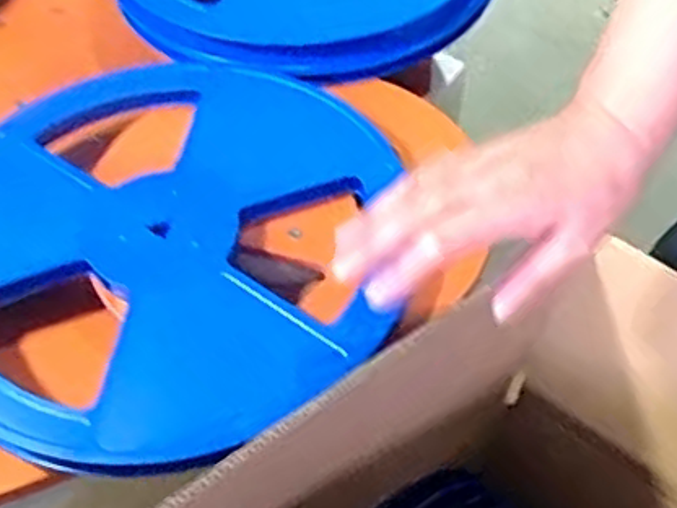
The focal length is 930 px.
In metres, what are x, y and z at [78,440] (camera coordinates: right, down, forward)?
(-0.143, 0.103, 0.507)

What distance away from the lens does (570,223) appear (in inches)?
18.08

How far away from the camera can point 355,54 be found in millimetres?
701

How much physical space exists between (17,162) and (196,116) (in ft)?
0.415

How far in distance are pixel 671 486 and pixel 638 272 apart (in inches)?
7.37

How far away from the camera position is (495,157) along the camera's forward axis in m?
0.473

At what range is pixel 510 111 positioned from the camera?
1.651 m

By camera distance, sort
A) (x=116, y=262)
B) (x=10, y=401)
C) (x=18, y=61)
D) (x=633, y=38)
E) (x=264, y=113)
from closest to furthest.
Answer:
(x=633, y=38)
(x=10, y=401)
(x=116, y=262)
(x=264, y=113)
(x=18, y=61)

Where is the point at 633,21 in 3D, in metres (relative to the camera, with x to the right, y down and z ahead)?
(0.142, -0.111, 0.452)

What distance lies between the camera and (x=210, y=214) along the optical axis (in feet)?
1.998

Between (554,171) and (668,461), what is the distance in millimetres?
333

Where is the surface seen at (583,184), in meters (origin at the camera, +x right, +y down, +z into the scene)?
(0.121, -0.034, 0.458)

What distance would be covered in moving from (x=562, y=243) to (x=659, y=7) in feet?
0.391

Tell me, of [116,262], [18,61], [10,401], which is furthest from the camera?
[18,61]

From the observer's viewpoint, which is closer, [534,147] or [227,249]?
[534,147]

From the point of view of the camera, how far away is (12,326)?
0.603m

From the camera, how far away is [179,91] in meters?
0.685

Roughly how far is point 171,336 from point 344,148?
18.3 centimetres

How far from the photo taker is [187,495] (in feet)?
1.458

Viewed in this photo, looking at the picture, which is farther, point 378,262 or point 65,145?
point 65,145

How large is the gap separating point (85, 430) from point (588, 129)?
0.311 meters

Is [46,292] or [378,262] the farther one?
[46,292]

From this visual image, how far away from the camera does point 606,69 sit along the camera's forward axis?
1.517ft
